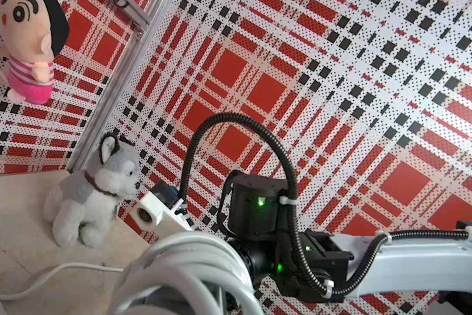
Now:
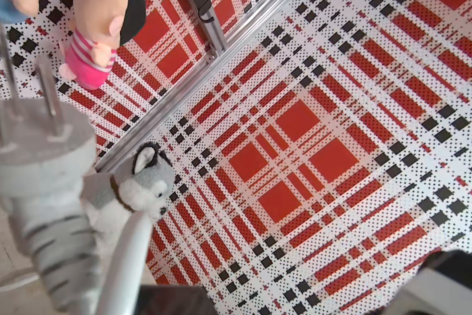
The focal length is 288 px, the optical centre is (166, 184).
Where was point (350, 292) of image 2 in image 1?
[306, 195]
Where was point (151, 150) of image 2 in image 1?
[111, 139]
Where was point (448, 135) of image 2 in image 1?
[349, 41]
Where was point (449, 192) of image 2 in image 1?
[360, 89]
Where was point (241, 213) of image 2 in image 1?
[205, 163]
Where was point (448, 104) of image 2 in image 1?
[343, 15]
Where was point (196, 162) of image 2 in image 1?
[154, 133]
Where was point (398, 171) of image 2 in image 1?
[318, 84]
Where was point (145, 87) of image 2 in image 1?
[88, 81]
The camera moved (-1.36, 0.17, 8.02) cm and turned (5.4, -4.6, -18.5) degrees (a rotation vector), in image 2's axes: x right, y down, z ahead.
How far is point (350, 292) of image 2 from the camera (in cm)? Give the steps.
In image 1: (306, 195)
Lens distortion: small, but non-square pixels can throw off triangulation
Depth ~ 59.1 cm
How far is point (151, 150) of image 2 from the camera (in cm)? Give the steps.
In image 1: (111, 139)
Lens distortion: small
Without the rotation = (111, 139) rotated by (-5.4, 4.6, 18.5) degrees = (147, 155)
Disparity in y = 155 - 150 = 5 px, too small to triangulate
Depth ~ 48.1 cm
